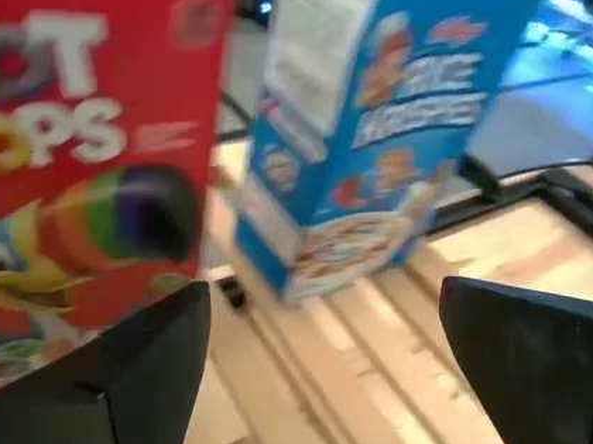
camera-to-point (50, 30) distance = 6.0 centimeters
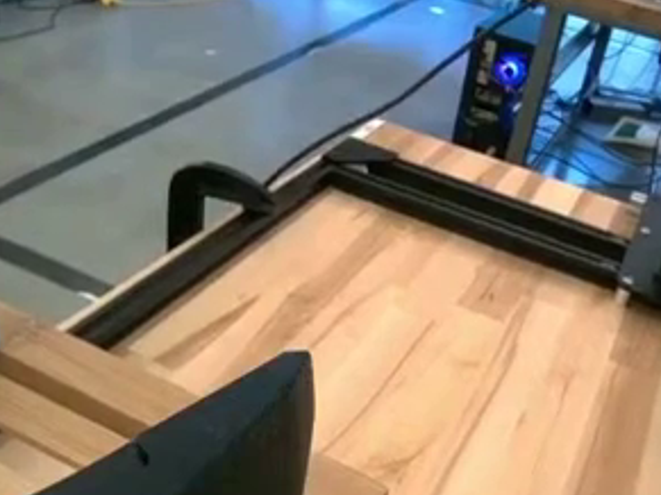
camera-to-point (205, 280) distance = 61.4 centimeters
